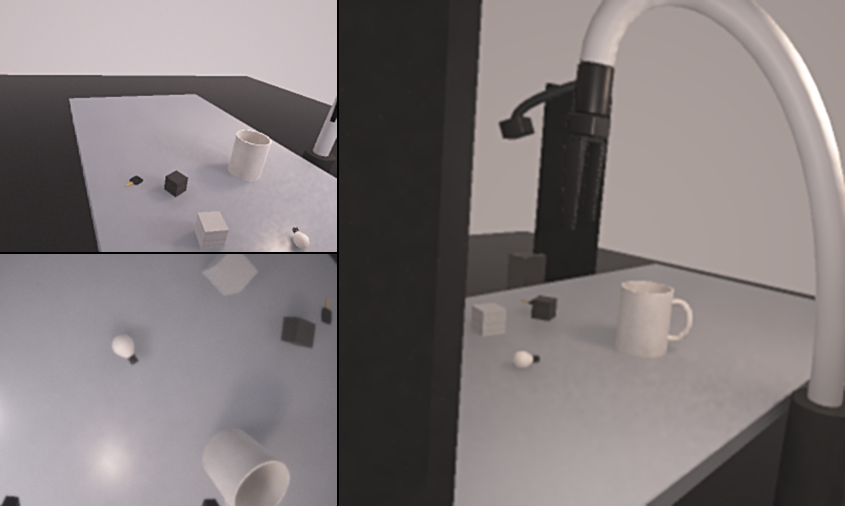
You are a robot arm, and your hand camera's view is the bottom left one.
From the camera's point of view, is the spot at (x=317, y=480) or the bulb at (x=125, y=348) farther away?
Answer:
the spot at (x=317, y=480)
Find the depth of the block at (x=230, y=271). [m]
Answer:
0.306 m
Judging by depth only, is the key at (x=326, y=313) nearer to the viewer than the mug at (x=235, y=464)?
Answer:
no
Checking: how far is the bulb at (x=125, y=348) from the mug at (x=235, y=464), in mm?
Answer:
198 mm
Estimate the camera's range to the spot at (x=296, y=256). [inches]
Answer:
14.9 in
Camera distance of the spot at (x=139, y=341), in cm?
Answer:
33.7 cm
